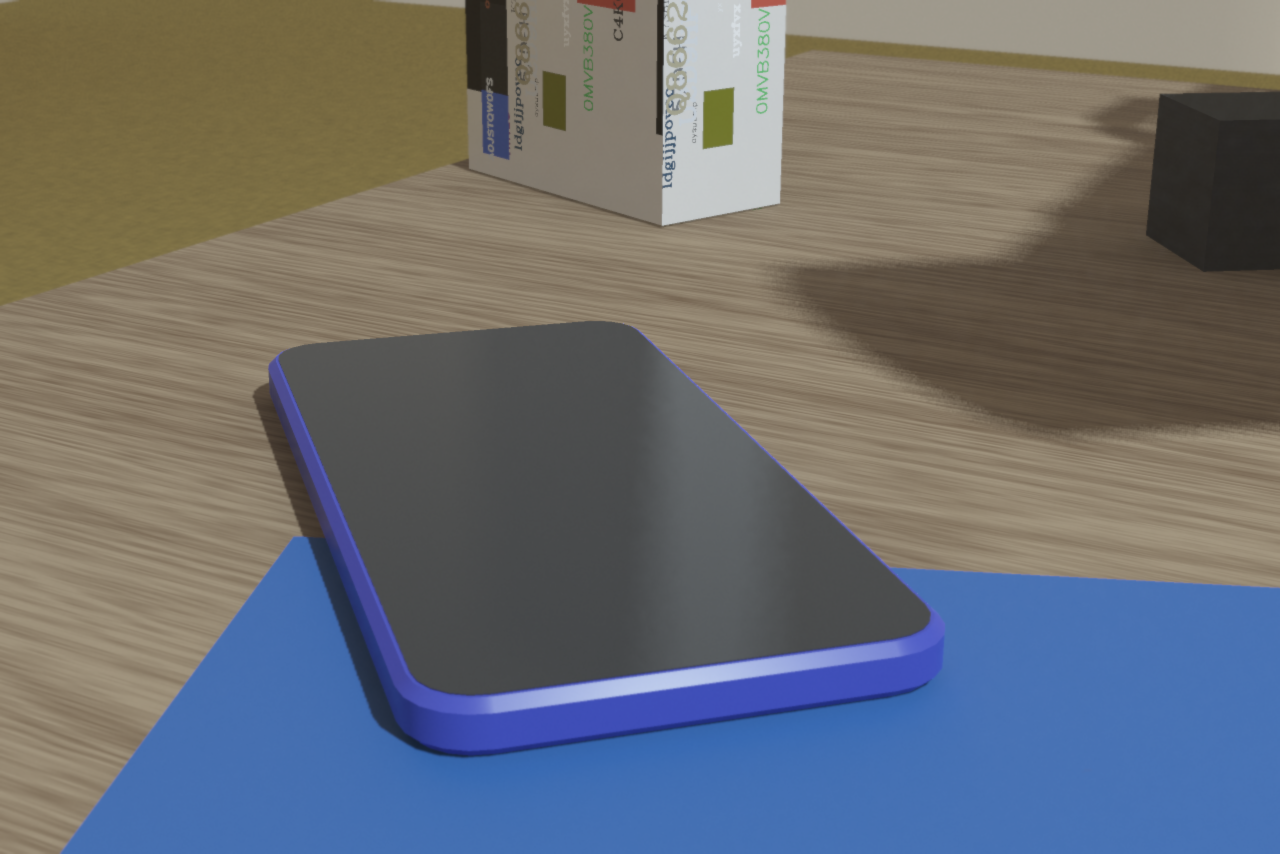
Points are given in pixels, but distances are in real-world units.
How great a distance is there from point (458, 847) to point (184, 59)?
4.669m

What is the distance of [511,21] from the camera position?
0.530 metres

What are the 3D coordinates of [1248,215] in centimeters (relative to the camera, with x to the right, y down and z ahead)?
(14.6, -5.1, 45.6)

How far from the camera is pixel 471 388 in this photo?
0.344m

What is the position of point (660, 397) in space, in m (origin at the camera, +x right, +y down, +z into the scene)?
(0.004, -0.005, 0.340)

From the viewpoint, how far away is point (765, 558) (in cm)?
27.3

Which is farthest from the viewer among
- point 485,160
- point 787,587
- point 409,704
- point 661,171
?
point 485,160

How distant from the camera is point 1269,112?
45.7 centimetres

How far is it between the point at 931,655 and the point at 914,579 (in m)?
0.036

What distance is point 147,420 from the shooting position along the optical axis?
13.95 inches

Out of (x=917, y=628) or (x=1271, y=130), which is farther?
(x=1271, y=130)

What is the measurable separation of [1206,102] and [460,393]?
0.746 feet

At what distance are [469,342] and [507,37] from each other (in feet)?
0.615

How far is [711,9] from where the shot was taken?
1.601 ft

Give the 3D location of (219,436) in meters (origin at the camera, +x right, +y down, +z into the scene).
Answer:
(-0.077, 0.002, 0.346)

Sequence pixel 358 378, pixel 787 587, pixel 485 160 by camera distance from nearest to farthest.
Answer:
pixel 787 587
pixel 358 378
pixel 485 160

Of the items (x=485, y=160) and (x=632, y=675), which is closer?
(x=632, y=675)

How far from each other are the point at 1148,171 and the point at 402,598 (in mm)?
373

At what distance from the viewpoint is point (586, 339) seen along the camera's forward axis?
1.223 ft

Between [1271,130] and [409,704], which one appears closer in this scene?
[409,704]

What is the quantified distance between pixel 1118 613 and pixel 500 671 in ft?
0.310

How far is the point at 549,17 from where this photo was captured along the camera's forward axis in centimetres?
51.6

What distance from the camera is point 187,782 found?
22.9 centimetres
